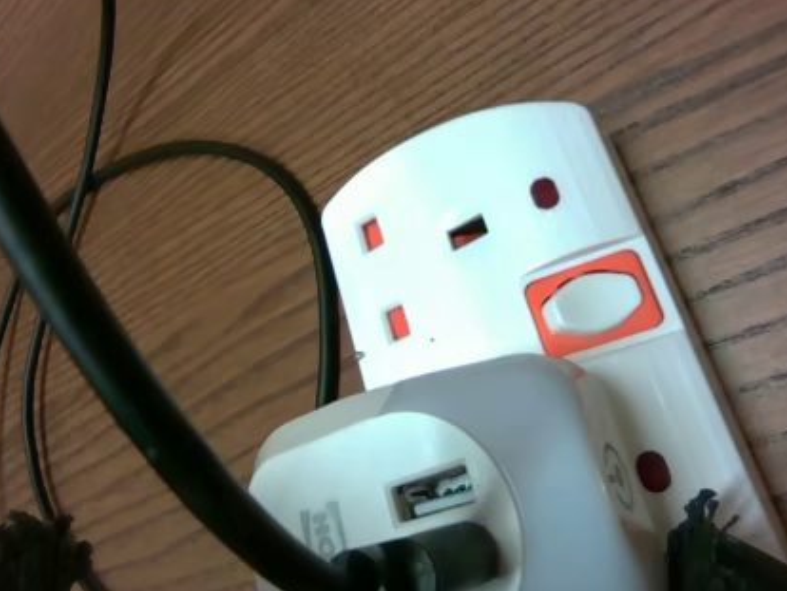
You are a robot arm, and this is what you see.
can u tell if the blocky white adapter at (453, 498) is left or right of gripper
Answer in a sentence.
Compared with the jaws, the blocky white adapter at (453, 498) is off to the right.

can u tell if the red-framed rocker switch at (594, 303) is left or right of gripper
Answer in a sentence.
Compared with the jaws, the red-framed rocker switch at (594, 303) is off to the right.

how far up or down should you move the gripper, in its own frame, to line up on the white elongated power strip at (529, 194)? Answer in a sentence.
The up/down offset of the white elongated power strip at (529, 194) from the tool axis, in the gripper's frame, is 4.4 centimeters up.

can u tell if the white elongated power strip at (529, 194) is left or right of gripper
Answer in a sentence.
Compared with the jaws, the white elongated power strip at (529, 194) is off to the right.

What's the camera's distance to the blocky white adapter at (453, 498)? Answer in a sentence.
In this image, the depth of the blocky white adapter at (453, 498) is roughly 8.8 centimeters.

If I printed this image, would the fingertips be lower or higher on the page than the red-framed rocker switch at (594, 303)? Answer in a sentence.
In the image, the fingertips appear lower than the red-framed rocker switch at (594, 303).

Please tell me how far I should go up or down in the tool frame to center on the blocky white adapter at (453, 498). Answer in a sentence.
In the wrist view, the vertical jog that puts the tool tip in line with the blocky white adapter at (453, 498) is 1.2 centimeters up.

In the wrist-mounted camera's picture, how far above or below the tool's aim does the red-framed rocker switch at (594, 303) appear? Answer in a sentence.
According to the wrist camera, the red-framed rocker switch at (594, 303) sits relative to the claw's center line at 2.7 centimeters up.

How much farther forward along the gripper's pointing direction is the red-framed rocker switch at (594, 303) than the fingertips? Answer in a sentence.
The remaining forward travel before the fingers are even with the red-framed rocker switch at (594, 303) is 3.4 centimeters.

